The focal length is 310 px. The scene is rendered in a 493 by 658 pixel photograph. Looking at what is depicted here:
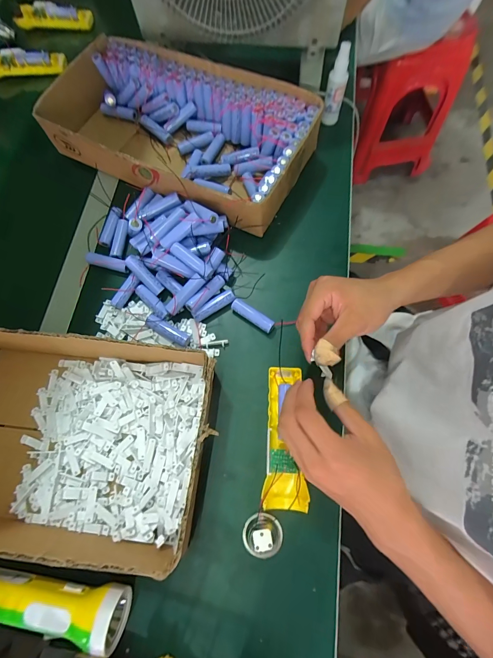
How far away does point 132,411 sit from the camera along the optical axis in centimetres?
38.6

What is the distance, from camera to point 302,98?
474 mm

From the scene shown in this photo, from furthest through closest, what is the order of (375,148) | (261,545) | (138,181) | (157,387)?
1. (375,148)
2. (138,181)
3. (157,387)
4. (261,545)

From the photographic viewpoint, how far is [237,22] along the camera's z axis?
0.498 m

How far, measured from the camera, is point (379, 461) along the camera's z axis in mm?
266

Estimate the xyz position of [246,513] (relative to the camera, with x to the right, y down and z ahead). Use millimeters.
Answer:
(0, 215, 360)

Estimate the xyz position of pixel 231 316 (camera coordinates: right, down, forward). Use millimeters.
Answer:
(-21, -18, 447)

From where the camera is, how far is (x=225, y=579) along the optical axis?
1.123 ft

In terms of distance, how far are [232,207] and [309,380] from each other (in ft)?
0.889

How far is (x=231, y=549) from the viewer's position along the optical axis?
351 mm

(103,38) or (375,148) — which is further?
(375,148)

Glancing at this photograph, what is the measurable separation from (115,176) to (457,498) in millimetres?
626

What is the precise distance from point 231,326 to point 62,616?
355 millimetres

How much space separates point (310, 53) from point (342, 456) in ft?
2.340

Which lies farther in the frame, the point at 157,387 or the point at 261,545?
the point at 157,387

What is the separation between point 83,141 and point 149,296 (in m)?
0.265

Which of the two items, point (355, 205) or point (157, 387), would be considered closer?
point (157, 387)

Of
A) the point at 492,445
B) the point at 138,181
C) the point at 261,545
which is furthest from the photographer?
the point at 138,181

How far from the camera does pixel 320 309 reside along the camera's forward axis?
321 millimetres

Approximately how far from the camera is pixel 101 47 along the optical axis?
20.75 inches

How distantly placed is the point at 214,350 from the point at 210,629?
0.306 meters

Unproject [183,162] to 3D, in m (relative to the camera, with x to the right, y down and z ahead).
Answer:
(-0.110, -0.290, 0.537)

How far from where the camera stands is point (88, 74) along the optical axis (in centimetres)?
53.3
